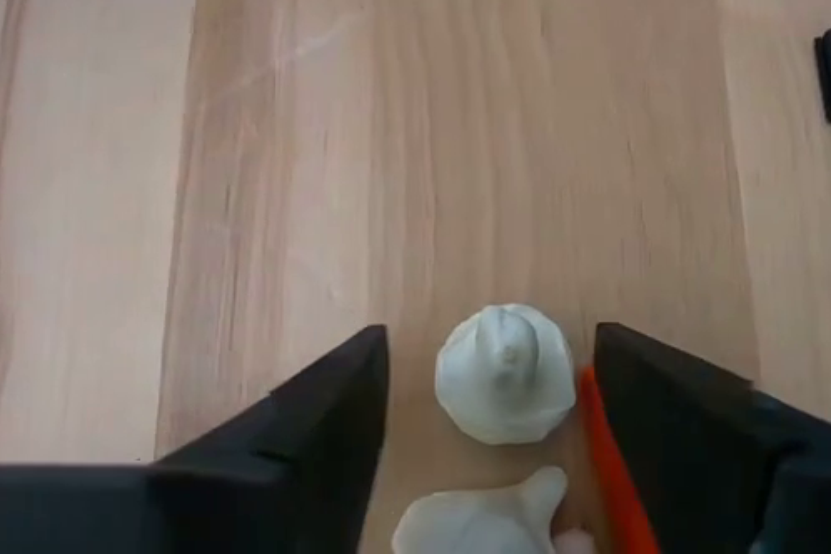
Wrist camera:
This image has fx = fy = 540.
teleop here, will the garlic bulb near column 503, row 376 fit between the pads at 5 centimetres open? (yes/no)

Yes.

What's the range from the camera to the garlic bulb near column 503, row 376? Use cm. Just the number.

11.0

